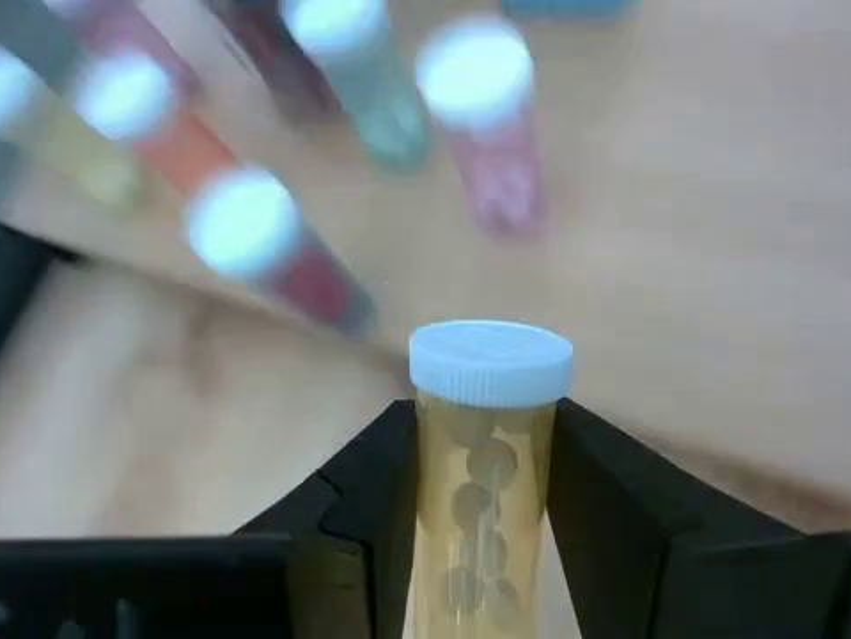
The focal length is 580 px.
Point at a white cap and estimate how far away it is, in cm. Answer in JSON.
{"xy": [491, 357], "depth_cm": 8.8}
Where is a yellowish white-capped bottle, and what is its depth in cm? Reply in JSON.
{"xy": [483, 465], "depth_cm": 8.9}
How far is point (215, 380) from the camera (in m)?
0.25
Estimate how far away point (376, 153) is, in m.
0.20
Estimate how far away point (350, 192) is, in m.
0.21
